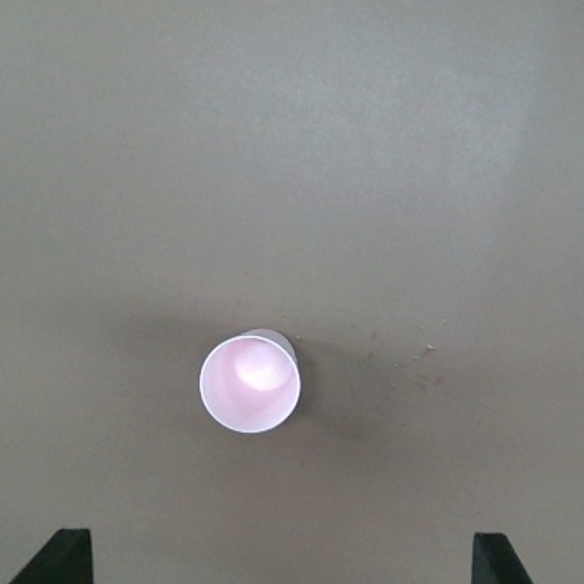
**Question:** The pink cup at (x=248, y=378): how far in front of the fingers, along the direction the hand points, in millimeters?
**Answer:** About 403 millimeters.

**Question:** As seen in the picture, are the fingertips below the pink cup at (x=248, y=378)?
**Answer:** Yes.

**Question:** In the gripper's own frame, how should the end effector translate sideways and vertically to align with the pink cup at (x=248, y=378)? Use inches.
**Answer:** 2.3 inches left, 1.6 inches down.

